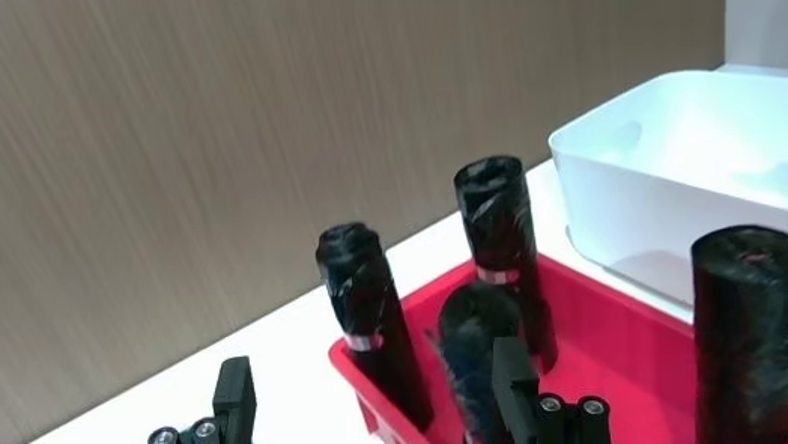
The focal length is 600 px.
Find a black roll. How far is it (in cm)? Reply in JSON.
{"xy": [354, 267], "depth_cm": 35.5}
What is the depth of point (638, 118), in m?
0.568
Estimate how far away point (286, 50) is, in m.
0.535
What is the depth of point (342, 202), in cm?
60.1
